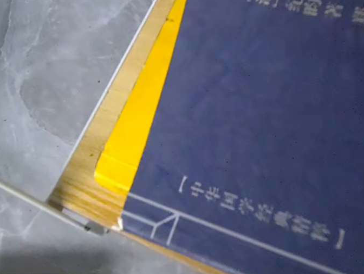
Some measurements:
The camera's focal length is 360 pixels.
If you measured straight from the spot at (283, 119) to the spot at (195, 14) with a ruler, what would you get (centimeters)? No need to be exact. Roughly 4cm.
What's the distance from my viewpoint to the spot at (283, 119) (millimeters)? About 100mm from the camera.
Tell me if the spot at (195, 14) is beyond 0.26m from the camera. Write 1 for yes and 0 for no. 0
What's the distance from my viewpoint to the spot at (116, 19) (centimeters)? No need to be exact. The camera is 25cm from the spot at (116, 19).
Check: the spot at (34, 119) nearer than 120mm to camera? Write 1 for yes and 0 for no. 0
